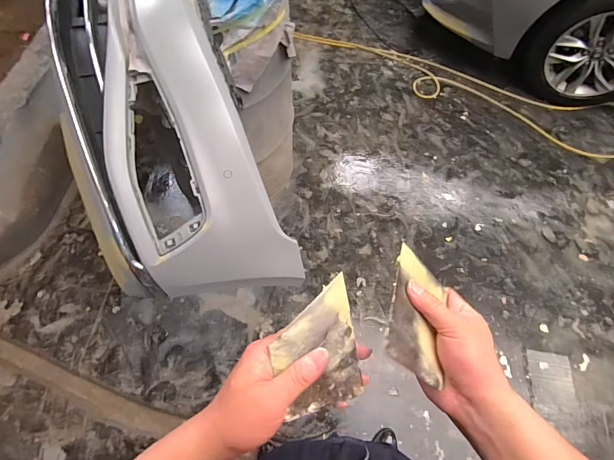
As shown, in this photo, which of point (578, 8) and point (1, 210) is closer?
point (1, 210)

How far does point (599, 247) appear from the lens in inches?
64.05

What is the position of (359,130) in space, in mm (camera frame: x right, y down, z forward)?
(286, -529, 1920)

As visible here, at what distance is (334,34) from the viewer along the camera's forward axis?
2291mm

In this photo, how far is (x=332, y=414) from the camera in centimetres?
129.3

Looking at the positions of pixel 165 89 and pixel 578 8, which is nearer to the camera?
pixel 165 89

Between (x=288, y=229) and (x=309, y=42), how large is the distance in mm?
1325

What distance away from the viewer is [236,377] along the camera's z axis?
285mm

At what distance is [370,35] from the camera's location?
230.5cm

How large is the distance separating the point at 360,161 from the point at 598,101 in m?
1.39

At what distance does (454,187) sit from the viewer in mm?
1749

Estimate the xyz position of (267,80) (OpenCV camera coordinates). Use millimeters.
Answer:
(-124, -483, 1181)

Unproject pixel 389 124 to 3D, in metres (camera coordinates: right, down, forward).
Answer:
(0.449, -0.571, 1.939)

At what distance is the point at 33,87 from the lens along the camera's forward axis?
1.52m

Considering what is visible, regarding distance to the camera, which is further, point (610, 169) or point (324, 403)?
point (610, 169)

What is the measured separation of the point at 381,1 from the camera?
2.46 m

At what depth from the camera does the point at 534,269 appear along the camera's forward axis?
1561 millimetres

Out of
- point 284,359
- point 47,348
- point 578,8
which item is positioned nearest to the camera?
point 284,359

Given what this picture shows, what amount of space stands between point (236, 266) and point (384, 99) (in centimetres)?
143.0

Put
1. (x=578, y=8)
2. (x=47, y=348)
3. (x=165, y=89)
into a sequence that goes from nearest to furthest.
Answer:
(x=165, y=89) → (x=47, y=348) → (x=578, y=8)

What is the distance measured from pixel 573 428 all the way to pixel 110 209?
1700mm

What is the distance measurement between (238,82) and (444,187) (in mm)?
1120

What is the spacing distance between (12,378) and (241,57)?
4.540ft
